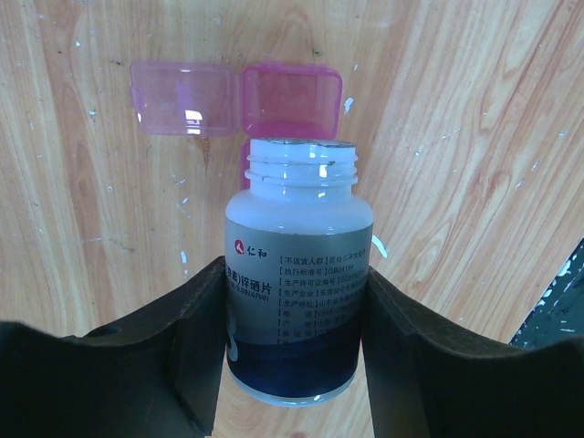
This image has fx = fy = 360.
What's the z-distance of the white bottle at (298, 246) from the camera in centimetres?
Answer:
Around 10.2 centimetres.
Quick one: how much further out is the spot at pixel (416, 264) than the containers at (290, 99) in centimetres?
Answer:
Something like 4.5 centimetres.
I'd like the distance from the camera to the spot at pixel (129, 21). Give it in centimetres.
Answer:
That's 14.6 centimetres.
distance camera the bench at (474, 137)
Give it in centimetres.
Answer:
Looks like 16.2 centimetres.
How far is the bench at (474, 137) away from the spot at pixel (326, 212) in centimetres?
Answer:
Estimated: 10.0 centimetres.
how much further back is the spot at pixel (65, 93) compared to the spot at pixel (400, 332)
Give it in centimetres.
Answer:
Looks like 7.9 centimetres.
How far does the camera sit from the spot at pixel (76, 77) in centimetres?
Answer:
Roughly 15.9 centimetres.
